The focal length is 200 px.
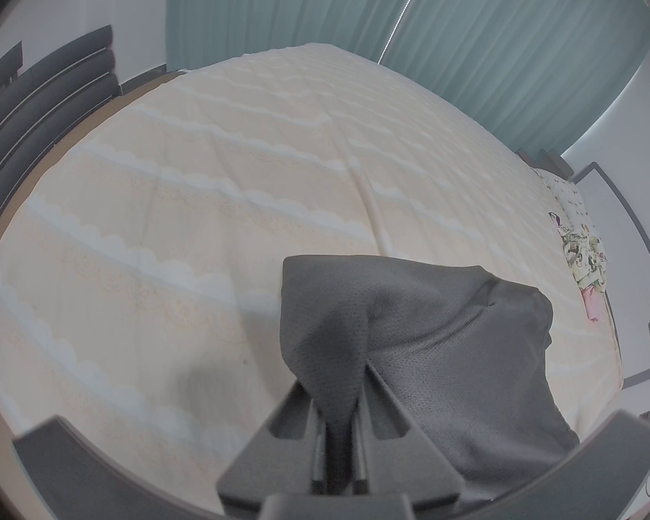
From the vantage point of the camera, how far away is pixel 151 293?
0.323 feet

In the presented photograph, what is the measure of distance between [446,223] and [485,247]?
0.072 meters

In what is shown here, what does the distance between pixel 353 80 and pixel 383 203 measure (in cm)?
44.1

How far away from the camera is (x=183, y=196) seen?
133 millimetres

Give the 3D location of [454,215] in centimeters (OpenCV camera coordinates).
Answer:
(16.0, -5.5, 22.0)

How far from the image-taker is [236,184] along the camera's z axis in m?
0.152

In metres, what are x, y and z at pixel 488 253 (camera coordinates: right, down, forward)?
(0.206, -0.007, 0.211)

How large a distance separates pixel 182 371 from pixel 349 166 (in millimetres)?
217

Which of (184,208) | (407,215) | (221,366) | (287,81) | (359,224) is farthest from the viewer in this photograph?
(287,81)

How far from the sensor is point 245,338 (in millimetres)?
105

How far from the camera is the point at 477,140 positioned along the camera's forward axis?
1.735ft

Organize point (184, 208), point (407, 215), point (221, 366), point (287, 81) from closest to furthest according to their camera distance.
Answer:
point (221, 366), point (184, 208), point (407, 215), point (287, 81)

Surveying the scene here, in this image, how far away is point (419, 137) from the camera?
312mm

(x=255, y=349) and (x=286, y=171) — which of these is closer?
(x=255, y=349)

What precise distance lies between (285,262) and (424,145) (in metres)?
0.327

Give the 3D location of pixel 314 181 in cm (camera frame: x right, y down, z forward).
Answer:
(-1.0, -7.1, 17.6)

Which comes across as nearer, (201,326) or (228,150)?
(201,326)

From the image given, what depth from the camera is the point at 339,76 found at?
0.390 metres

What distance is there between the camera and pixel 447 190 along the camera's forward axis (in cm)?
24.4

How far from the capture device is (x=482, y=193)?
293mm

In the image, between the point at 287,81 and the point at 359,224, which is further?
the point at 287,81

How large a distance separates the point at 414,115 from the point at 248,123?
0.389 metres

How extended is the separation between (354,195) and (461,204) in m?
0.174
